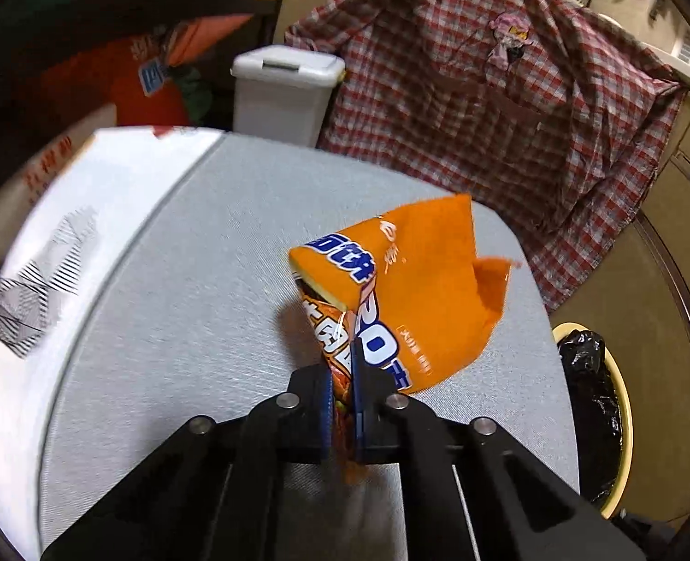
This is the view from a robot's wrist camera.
1. Does the surface at (409, 300) appear closer to the camera than the surface at (279, 83) in this picture?
Yes.
2. I'd like to know the distance between the surface at (583, 226) and the orange wrapper @ (417, 288). Roughly is fine. Tell me briefly.
~22 in
3. Tell me how far into the scene the orange wrapper @ (417, 288) sits, measured from the camera. Roughly is fine. Answer in a sentence.
It's about 7 in away.
4. Which is at less depth: the surface at (515, 383) or the surface at (345, 495)? Tell me briefly.
Closer: the surface at (345, 495)
5. Report the depth value at the surface at (583, 226). Roughly is fine. Tell me briefly.
17 in.
6. farther from camera: the surface at (177, 276) or the surface at (542, 178)? Answer in a sentence.
The surface at (542, 178) is further away.
